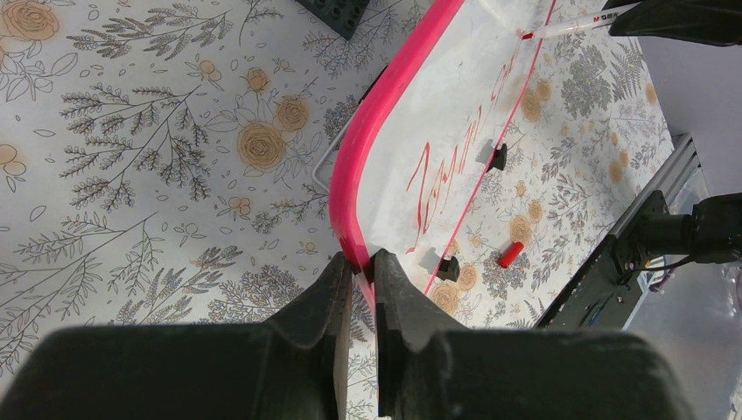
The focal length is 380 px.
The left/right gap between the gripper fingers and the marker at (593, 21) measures 15.0 cm to the right.
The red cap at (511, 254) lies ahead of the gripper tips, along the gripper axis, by 16.8 cm.
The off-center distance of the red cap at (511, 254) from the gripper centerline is 16.6 cm to the right.
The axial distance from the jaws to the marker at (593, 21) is 17.8 cm.
